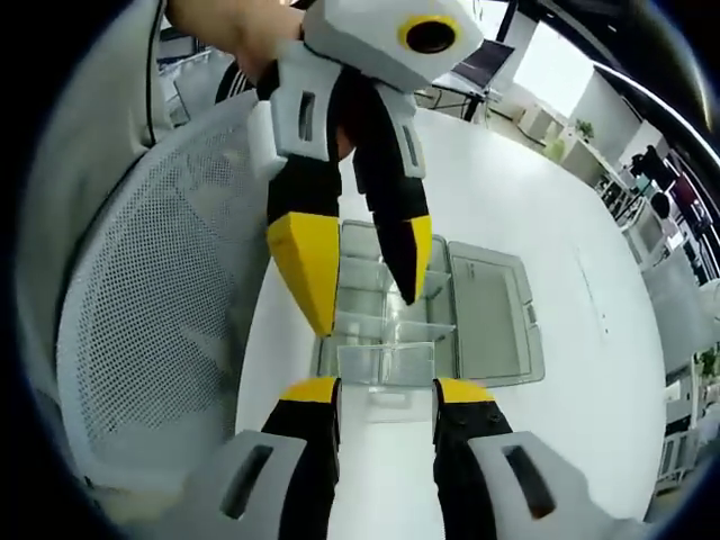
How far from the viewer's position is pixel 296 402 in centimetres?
7.8

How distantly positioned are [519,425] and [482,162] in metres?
0.54

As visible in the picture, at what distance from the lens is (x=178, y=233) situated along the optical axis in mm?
179

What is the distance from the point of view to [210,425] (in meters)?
0.15

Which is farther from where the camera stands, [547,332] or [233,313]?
[547,332]

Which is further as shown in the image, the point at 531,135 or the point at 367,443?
the point at 531,135

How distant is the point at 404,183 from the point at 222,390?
0.851ft

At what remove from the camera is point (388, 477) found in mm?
163

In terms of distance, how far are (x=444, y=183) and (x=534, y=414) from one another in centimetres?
39.7

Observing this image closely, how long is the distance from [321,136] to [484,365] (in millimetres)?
235

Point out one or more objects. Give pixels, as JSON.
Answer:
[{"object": "clear plastic box", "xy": [388, 309]}, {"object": "laptop", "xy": [474, 52]}, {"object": "small clear divider plate", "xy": [386, 366]}, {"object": "white mesh chair", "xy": [135, 336]}]

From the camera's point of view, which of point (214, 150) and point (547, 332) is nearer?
point (214, 150)

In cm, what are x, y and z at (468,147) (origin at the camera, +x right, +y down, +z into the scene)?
(23.5, -32.7, 52.1)

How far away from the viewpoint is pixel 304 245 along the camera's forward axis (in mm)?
72

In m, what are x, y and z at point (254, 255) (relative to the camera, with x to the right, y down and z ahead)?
(-0.160, -0.024, 0.280)

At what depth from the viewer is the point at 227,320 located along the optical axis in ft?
0.77

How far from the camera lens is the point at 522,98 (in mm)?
2940

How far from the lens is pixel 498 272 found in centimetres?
27.6
